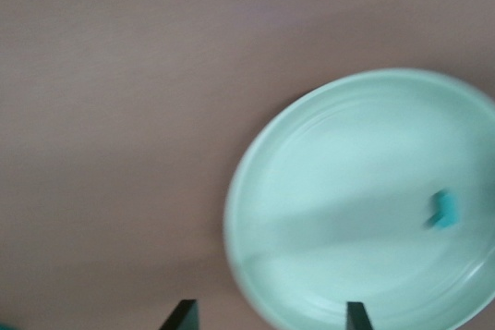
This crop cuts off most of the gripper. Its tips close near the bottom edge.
How far are the pincers' tips from the green plate seen at [277, 240] (inches)? Leave out the unit.
3.6
